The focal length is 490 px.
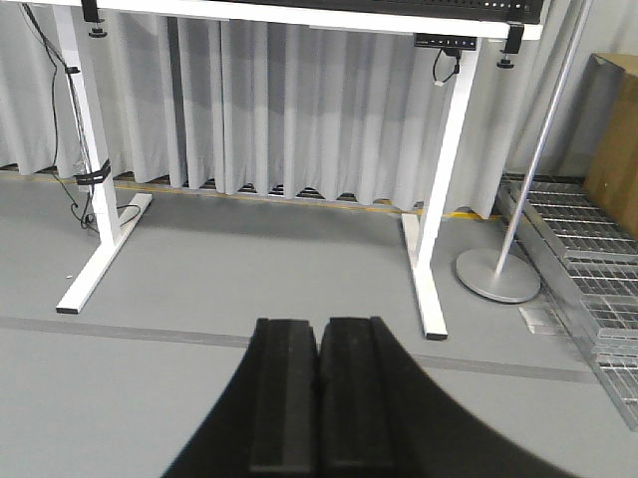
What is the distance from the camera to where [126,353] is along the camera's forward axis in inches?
51.21

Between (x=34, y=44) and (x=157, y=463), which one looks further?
(x=34, y=44)

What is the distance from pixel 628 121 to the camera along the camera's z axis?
171.9cm

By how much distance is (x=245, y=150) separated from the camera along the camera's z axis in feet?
6.509

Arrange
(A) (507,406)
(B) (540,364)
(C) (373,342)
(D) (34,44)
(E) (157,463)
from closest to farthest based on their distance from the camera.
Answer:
(C) (373,342) < (E) (157,463) < (A) (507,406) < (B) (540,364) < (D) (34,44)

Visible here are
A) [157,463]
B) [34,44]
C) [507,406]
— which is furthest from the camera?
[34,44]

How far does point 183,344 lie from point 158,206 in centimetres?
77.5

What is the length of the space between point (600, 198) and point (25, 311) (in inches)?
77.65

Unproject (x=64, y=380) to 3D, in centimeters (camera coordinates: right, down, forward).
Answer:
(-61.7, 38.5, 121.3)

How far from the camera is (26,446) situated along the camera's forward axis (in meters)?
1.054

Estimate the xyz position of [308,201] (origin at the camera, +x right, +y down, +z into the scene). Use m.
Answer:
(-0.038, -0.091, 2.057)

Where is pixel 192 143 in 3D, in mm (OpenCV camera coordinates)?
(-485, -310, 1921)

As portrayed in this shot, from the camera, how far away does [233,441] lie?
80 mm

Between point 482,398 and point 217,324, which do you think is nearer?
point 482,398

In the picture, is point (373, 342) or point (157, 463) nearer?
point (373, 342)

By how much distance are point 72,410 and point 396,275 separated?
102.0cm

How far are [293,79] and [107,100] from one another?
73.8 cm

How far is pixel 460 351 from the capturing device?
1391mm

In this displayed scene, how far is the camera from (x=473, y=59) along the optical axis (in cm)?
128.2

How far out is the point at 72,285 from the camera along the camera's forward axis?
1.498m

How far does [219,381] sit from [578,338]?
1.025 m

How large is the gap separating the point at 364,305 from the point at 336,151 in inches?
26.59

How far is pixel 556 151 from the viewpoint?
208.2 centimetres
